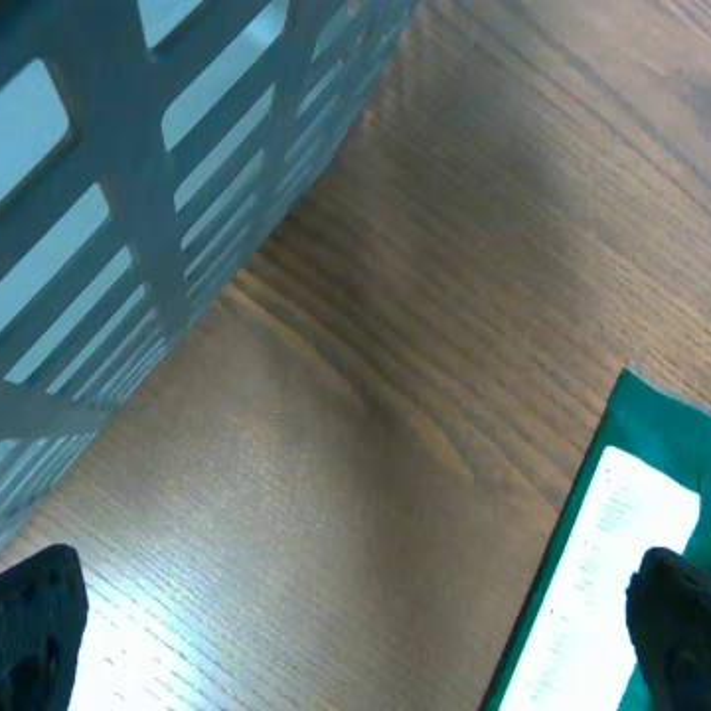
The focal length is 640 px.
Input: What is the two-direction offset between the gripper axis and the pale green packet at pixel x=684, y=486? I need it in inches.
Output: It's 6.2 inches right and 4.6 inches down in the gripper's frame.
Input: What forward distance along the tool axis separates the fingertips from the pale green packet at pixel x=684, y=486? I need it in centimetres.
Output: 17.6 centimetres.
